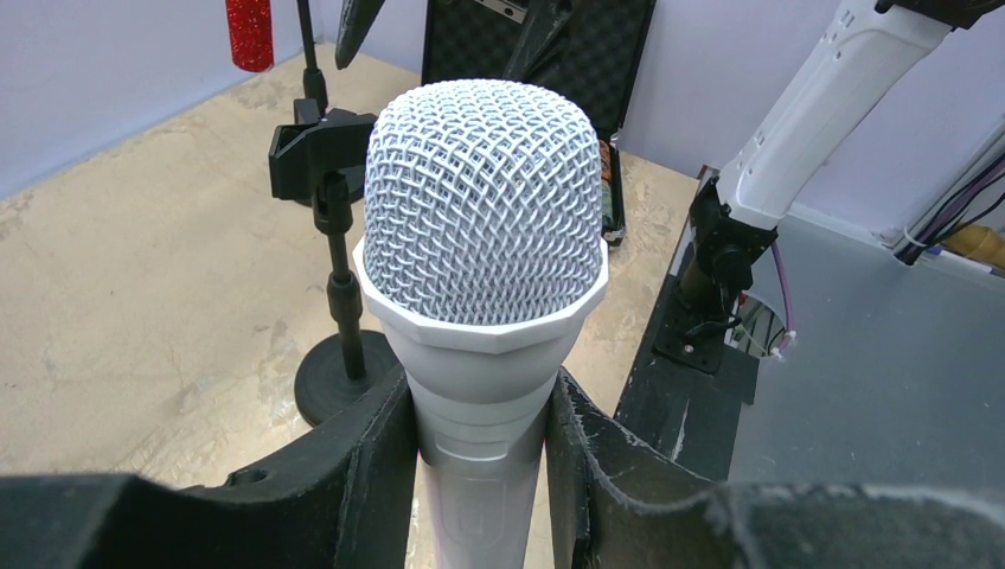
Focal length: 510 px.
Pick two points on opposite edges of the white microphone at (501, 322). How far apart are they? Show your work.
Physical size ≈ 3.6 cm
Endpoints: (385, 332), (586, 316)
Size in pixels = √((586 − 385)² + (332 − 316)²) = 202 px
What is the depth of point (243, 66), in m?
0.51
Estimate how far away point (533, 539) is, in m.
0.41
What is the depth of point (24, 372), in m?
0.44
